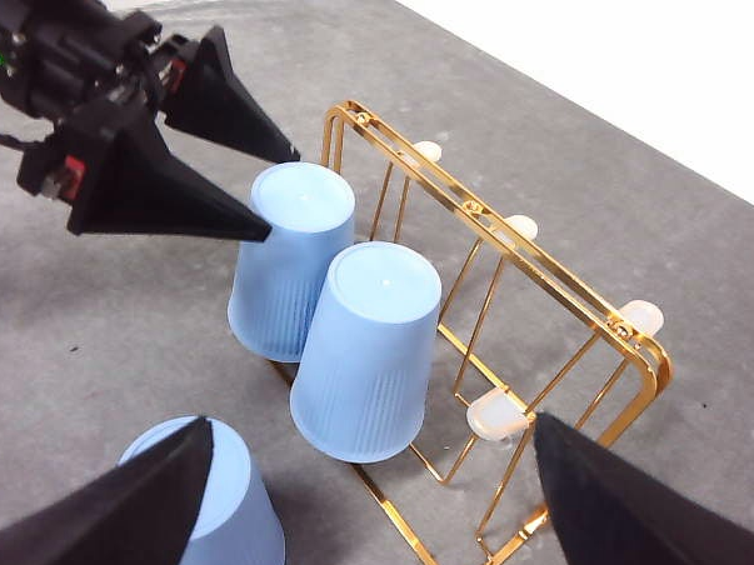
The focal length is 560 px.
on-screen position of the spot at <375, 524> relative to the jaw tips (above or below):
below
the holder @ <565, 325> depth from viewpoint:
18.4 inches
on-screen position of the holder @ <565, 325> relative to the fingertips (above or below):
above
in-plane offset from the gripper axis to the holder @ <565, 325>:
right: 6.2 inches, down: 4.7 inches
